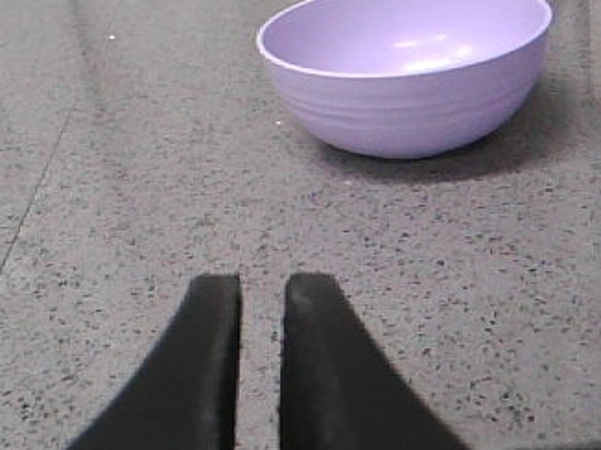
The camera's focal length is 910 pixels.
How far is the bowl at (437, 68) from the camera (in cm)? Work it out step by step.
Physical size ≈ 11.7 cm
Edges: (266, 68), (541, 68)
Size in pixels = 541 − 266 = 275 px
Distance = focal length × physical size ÷ size in pixels = 910 × 11.7 ÷ 275 = 38.7 cm
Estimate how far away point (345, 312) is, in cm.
10.5
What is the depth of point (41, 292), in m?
0.360
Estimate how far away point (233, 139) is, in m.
0.467
